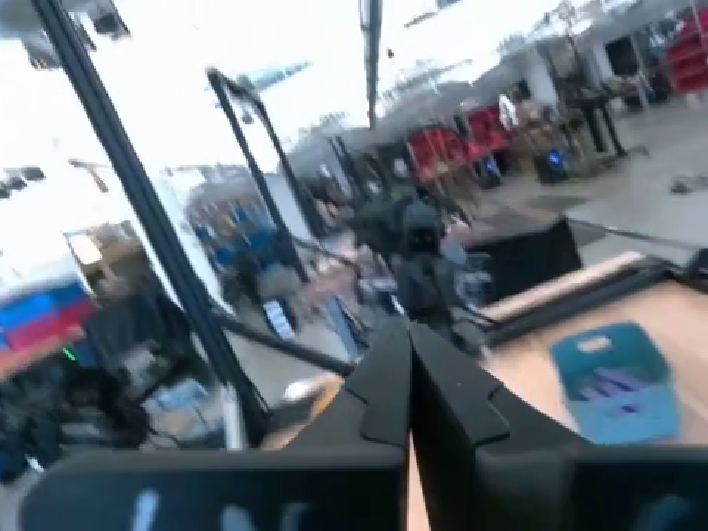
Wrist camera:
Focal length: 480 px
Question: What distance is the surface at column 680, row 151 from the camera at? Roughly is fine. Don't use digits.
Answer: Five hundred seven centimetres

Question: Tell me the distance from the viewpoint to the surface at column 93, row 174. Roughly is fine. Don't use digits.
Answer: Four hundred thirty-eight centimetres

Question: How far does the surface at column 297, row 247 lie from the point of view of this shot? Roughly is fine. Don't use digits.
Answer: Two hundred thirty-two centimetres

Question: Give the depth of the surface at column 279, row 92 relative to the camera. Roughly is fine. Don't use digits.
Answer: Five hundred centimetres

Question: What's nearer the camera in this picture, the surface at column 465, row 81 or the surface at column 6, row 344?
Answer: The surface at column 6, row 344

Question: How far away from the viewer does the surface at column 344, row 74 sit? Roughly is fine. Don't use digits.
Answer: Five hundred eight centimetres

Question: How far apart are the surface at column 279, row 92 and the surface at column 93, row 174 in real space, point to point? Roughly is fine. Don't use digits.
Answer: One hundred ninety-seven centimetres

